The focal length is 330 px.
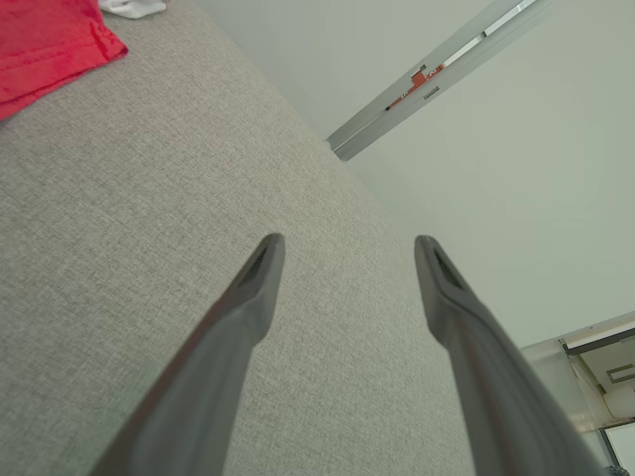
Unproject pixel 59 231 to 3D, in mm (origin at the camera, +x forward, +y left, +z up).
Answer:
(151, 117, 3)

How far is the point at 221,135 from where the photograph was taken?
0.26 metres

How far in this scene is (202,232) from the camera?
8.03 inches

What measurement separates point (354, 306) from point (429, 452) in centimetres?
13.3

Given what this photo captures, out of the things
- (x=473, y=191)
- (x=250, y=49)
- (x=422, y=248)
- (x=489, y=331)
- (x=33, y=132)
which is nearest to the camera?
(x=489, y=331)

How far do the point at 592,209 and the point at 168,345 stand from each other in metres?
0.96

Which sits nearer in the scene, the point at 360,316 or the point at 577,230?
the point at 360,316

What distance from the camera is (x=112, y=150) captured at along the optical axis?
0.610 ft

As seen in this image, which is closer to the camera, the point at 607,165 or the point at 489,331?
the point at 489,331

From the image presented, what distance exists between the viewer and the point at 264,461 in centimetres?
17.1

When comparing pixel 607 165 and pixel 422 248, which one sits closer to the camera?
pixel 422 248

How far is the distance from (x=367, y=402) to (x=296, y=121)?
11.70 inches

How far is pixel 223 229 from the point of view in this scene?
21.6 cm

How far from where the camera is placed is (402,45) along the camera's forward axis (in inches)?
23.73

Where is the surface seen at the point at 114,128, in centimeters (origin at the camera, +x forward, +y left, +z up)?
(19.3, 11.9, 6.4)

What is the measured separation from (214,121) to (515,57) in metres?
0.62

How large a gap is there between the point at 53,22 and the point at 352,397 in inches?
11.56

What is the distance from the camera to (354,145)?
0.75m

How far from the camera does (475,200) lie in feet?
2.58

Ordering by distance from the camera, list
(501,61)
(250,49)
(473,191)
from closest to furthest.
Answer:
(501,61), (250,49), (473,191)

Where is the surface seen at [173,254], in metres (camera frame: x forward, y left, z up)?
(0.184, 0.079, -0.009)

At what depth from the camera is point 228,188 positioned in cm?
23.5

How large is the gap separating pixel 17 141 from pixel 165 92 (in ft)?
0.35
